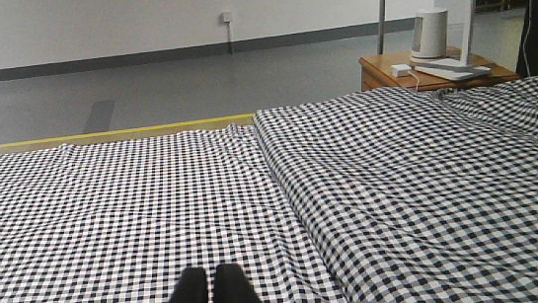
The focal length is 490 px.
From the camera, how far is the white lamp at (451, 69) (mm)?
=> Estimated at 1709 millimetres.
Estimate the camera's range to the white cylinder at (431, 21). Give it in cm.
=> It's roughly 179.6 centimetres from the lens.
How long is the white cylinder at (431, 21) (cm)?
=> Estimated 17.6 centimetres.
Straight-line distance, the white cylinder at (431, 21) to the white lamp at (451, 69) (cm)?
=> Around 21.6 centimetres.
